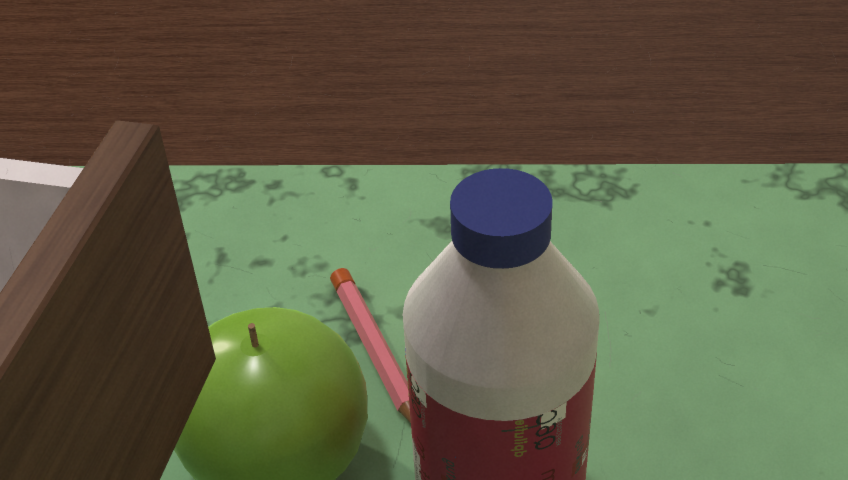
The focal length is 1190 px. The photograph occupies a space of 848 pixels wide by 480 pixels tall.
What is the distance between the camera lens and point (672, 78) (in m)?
2.203

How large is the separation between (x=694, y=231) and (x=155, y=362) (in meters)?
0.317

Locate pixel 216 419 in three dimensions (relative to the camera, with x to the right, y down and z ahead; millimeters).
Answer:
(-73, 63, 418)

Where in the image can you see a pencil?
(372,340)

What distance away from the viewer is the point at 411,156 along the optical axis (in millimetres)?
2069

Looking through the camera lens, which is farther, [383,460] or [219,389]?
[383,460]

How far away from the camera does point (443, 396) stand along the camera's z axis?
0.372 m

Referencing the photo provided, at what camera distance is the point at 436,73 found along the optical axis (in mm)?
2244

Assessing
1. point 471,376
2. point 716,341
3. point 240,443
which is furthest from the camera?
point 716,341

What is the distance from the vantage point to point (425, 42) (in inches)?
91.36

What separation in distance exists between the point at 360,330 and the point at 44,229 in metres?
0.253

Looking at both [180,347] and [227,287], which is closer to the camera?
[180,347]

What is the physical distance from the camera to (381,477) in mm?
469

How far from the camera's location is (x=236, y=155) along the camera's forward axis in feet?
6.859

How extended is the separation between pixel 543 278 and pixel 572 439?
6.6 centimetres

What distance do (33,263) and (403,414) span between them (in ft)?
0.790

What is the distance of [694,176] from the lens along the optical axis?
59.2 centimetres

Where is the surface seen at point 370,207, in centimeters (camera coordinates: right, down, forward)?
(-2.6, -1.6, 58.5)
